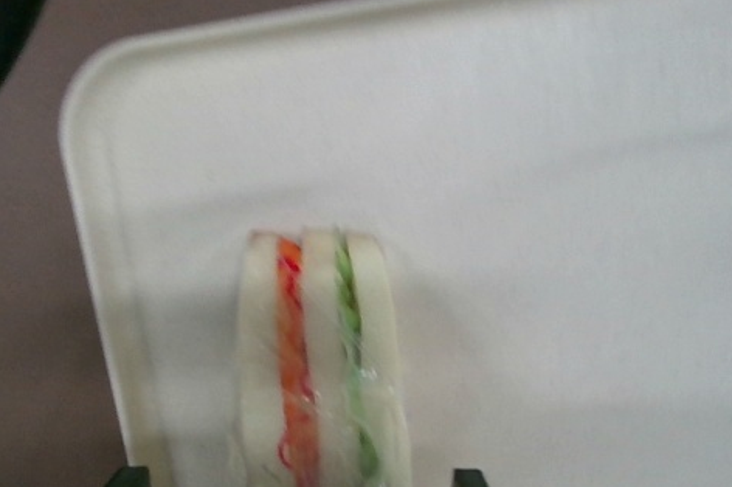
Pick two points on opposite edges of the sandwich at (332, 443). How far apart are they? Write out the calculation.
Actual span ≈ 4.8 cm
Edge pixels: (241, 441), (408, 446)
Span in pixels = √((408 − 241)² + (446 − 441)²) = 167 px
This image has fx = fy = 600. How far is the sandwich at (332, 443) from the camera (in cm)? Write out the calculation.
Depth = focal length × actual span / span in pixels = 600 × 4.8 / 167 = 17.2 cm
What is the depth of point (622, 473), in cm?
22.5
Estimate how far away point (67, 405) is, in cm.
24.3
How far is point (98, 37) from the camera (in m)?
0.21
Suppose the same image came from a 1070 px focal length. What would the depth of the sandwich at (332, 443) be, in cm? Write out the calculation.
Depth = focal length × actual span / span in pixels = 1070 × 4.8 / 167 = 30.8 cm
